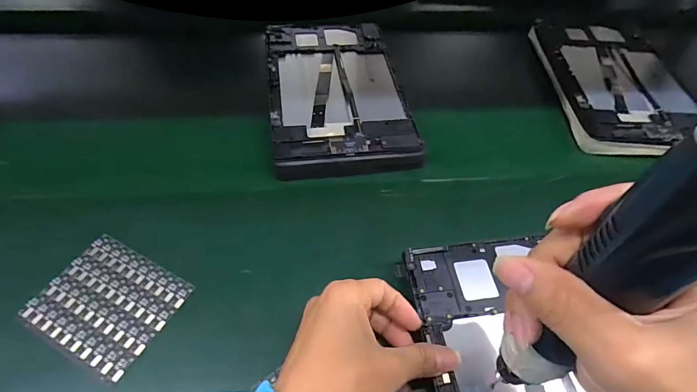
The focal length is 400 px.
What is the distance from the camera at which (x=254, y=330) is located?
0.297m

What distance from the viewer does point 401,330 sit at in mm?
288

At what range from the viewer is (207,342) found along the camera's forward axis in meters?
0.291

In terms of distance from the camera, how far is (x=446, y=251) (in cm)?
32.0

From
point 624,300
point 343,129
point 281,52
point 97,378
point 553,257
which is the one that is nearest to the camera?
point 624,300

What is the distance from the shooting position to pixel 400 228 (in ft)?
1.204

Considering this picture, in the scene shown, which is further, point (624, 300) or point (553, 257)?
point (553, 257)

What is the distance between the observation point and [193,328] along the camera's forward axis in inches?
11.72

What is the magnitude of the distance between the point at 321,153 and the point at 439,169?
12.1cm

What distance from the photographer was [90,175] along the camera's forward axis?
452 mm

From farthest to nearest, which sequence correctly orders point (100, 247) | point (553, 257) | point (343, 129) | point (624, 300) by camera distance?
point (343, 129) > point (100, 247) > point (553, 257) > point (624, 300)

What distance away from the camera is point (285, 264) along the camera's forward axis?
339 mm

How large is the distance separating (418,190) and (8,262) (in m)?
0.379

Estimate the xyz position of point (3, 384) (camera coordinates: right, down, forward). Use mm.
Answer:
(-252, 138, 290)

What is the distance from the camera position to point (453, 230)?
0.362m

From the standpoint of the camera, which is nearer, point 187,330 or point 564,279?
point 564,279

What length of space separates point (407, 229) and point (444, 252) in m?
0.054

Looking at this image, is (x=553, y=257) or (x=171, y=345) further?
(x=171, y=345)

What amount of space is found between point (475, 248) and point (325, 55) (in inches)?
11.96

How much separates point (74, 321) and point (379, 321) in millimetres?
225

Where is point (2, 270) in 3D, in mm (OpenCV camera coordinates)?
(-305, 66, 351)

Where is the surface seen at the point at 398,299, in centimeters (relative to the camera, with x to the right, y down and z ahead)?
(3.5, 7.3, 28.2)

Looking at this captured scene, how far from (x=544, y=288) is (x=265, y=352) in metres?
0.200
